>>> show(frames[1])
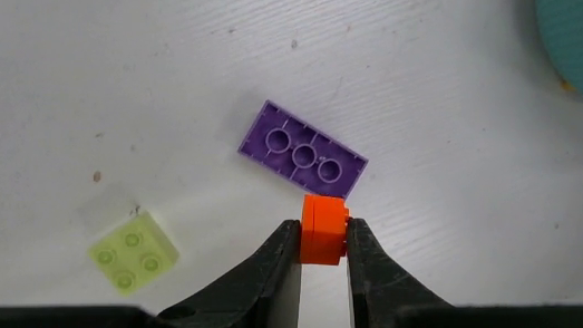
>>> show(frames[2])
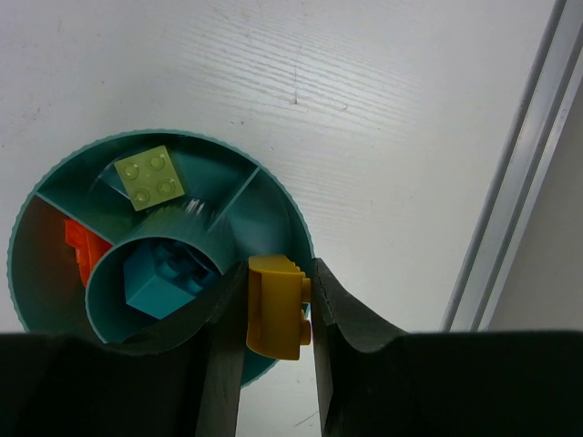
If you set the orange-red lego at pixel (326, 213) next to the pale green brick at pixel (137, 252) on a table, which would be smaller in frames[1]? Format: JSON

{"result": "orange-red lego"}

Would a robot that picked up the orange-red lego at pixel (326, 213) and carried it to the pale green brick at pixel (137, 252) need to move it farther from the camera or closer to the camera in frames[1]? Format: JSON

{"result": "farther"}

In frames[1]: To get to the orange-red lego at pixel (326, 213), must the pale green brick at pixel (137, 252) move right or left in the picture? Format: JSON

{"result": "right"}

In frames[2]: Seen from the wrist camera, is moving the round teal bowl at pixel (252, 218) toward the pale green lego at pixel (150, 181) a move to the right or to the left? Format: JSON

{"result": "left"}

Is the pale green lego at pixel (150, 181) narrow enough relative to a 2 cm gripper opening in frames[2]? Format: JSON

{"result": false}

